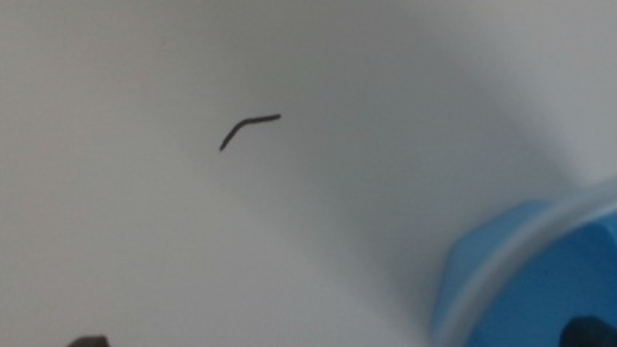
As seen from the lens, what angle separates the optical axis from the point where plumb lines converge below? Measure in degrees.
2°
